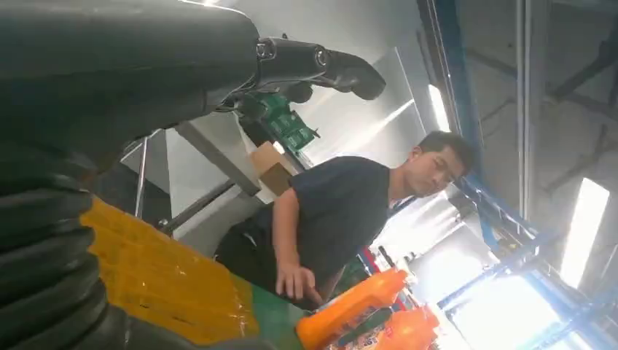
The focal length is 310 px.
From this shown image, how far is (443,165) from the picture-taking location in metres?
1.028

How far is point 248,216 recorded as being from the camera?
1.205 metres

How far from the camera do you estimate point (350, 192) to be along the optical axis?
1056 millimetres

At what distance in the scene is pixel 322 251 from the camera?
3.498 feet

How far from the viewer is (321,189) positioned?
3.383ft

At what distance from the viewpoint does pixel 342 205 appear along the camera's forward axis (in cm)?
105.5
